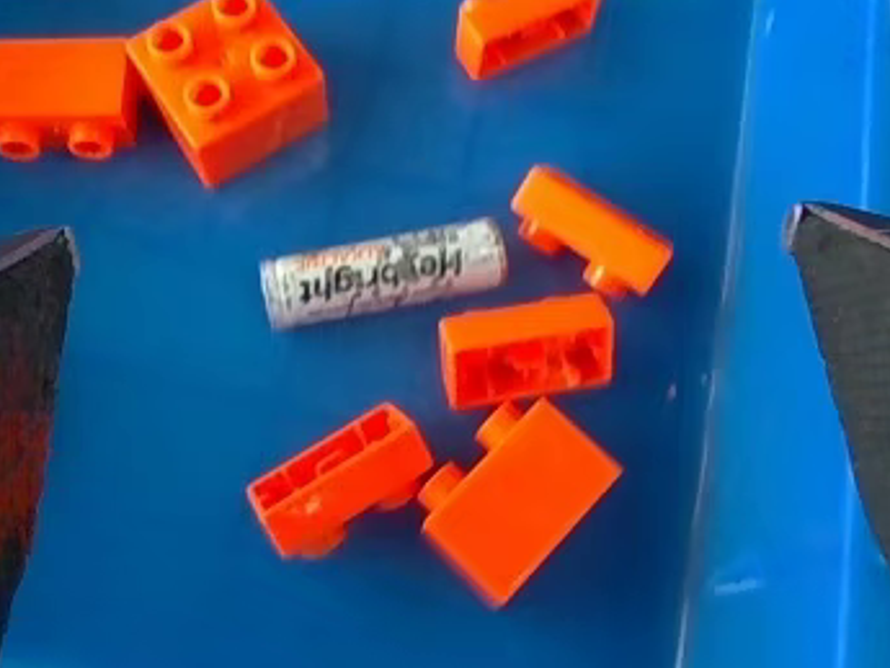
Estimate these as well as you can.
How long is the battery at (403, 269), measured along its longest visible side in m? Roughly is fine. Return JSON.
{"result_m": 0.04}
